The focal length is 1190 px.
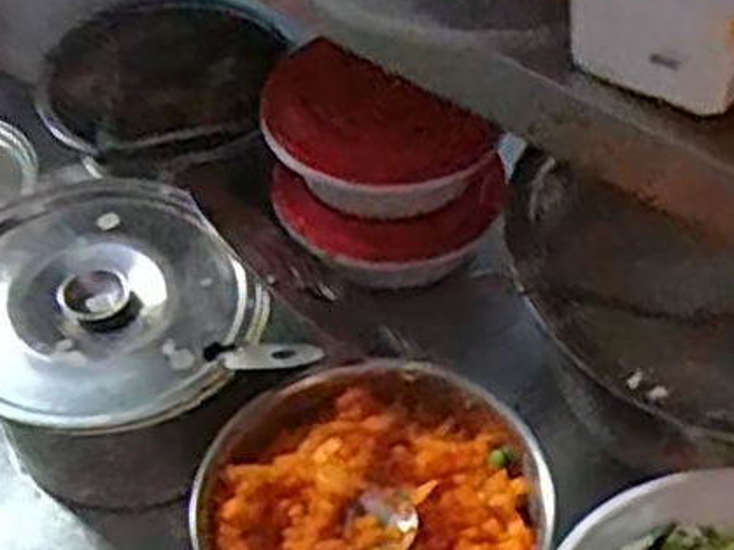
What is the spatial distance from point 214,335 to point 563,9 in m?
0.289

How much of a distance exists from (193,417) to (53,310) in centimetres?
13.0

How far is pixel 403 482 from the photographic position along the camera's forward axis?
67.9cm

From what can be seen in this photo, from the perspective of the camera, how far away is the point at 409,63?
0.652 metres

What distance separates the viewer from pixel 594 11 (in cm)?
56.4

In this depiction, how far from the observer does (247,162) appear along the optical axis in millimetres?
853

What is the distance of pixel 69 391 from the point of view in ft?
2.362

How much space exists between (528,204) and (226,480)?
0.258 meters

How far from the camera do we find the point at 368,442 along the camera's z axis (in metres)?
0.693

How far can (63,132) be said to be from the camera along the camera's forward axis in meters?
0.973

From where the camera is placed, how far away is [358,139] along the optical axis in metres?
0.801

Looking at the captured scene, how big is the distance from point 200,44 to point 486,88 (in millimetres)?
413

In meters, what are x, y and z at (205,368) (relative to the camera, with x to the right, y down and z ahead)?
(-0.095, 0.057, 0.717)

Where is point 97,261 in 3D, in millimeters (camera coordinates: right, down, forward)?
(-174, -7, 793)

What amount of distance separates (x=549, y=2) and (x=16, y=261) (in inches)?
16.01

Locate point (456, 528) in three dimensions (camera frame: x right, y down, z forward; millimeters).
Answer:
(51, 145, 669)

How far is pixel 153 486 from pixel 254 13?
0.455 metres

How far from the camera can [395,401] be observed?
707 mm
